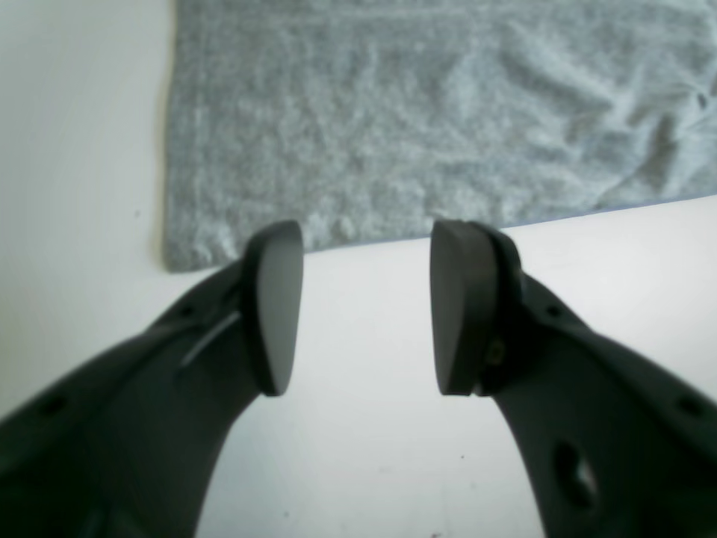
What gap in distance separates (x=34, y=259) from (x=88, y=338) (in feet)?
0.150

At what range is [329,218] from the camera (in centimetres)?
16.7

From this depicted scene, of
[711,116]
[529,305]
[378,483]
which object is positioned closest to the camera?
[529,305]

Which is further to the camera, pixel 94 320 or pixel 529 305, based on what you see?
pixel 94 320

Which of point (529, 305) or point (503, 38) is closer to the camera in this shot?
point (529, 305)

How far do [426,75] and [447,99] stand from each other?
0.016 m

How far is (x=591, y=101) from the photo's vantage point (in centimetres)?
17.2

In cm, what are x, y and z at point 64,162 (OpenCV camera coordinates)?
(-13.3, -4.8, 19.0)

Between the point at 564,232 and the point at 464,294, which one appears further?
the point at 564,232

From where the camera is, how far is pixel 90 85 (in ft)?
0.668

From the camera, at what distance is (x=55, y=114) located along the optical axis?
0.656ft

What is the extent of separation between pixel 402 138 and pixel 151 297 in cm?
12.3

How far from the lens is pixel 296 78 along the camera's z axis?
0.628 ft

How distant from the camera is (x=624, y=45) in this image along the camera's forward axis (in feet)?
0.590

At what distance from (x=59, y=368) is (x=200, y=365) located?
12.5 cm

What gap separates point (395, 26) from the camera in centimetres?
19.5

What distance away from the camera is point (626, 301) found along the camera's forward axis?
0.485 feet

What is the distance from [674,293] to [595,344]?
0.377ft

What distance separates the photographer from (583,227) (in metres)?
0.158

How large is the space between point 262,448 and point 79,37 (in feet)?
0.738

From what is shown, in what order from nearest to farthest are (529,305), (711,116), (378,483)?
(529,305) → (378,483) → (711,116)

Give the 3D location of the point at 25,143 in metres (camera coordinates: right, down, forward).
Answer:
(-0.156, -0.059, 0.196)

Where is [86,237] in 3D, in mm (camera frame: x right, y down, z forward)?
(-115, -13, 177)
